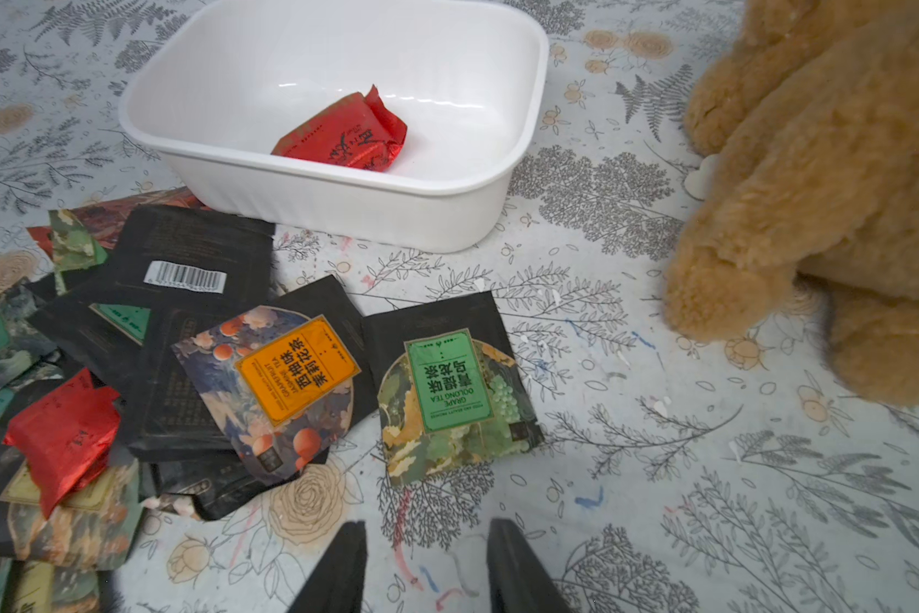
In this picture, how far from the camera is the white barcode sticker in cm?
20.0 cm

How wide does the green label located at column 444, row 364 measure in cm?
3.5 cm

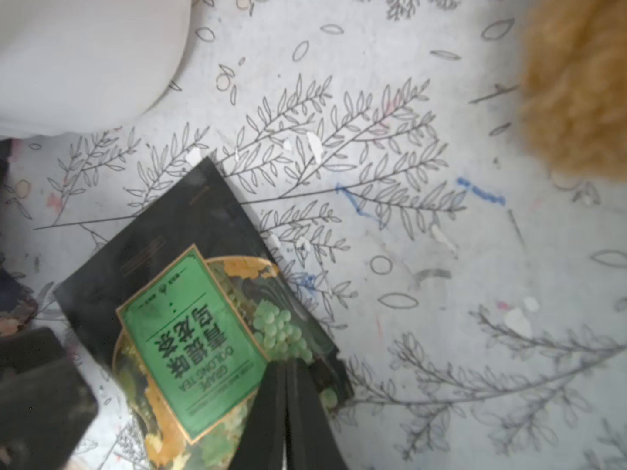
In this picture, how far from the camera is the green label located at column 206, row 362 in cm?
10.2 cm

